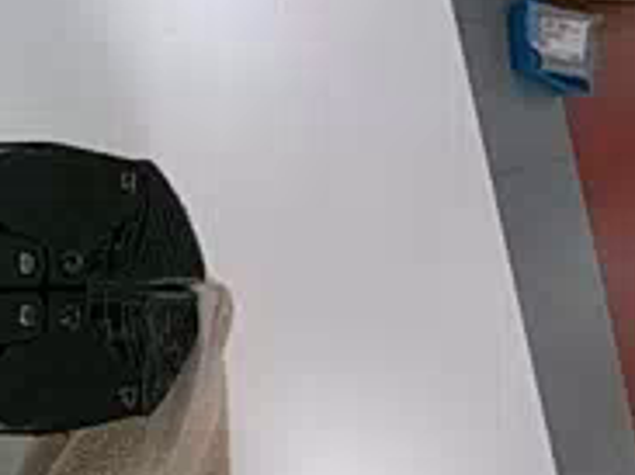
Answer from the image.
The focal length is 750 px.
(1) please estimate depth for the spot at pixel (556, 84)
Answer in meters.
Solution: 2.09 m
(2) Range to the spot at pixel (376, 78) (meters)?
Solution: 0.52 m
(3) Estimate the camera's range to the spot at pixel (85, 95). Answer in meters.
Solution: 0.39 m
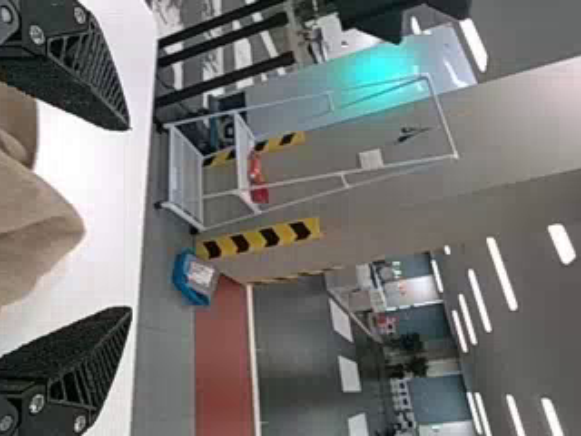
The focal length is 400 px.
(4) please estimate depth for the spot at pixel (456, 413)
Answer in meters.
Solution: 13.15 m
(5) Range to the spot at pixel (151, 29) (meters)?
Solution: 0.77 m
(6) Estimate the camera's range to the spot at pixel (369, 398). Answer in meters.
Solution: 8.69 m
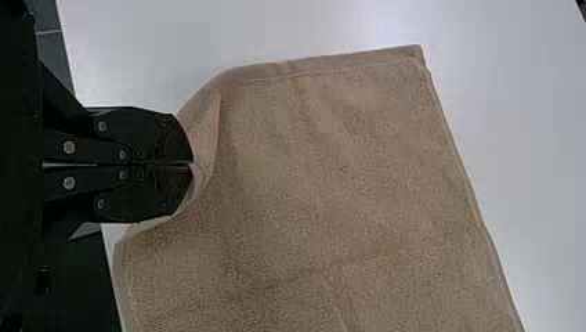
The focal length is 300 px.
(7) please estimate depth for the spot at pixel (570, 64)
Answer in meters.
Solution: 0.37 m
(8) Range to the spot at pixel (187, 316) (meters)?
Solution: 0.23 m
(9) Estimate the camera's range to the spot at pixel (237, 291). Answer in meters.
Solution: 0.24 m
